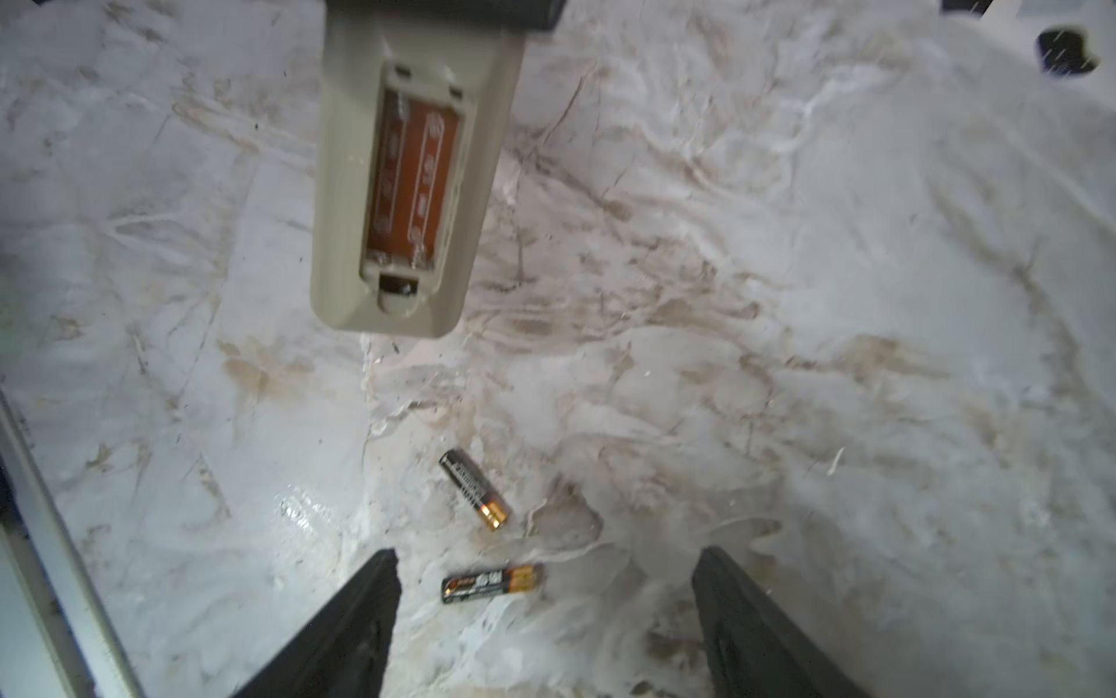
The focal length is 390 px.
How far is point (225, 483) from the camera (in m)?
0.20
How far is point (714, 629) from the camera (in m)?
0.09
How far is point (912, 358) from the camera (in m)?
0.24
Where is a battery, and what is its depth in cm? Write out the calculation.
Position in the image: (459, 466)
Edge pixels: (448, 451), (503, 523)
Apparent size = sqrt((503 - 448)**2 + (523 - 451)**2) = 91 px
Actual size ~ 4.3 cm
Depth = focal length * actual size / apparent size = 390 * 4.3 / 91 = 18.4 cm
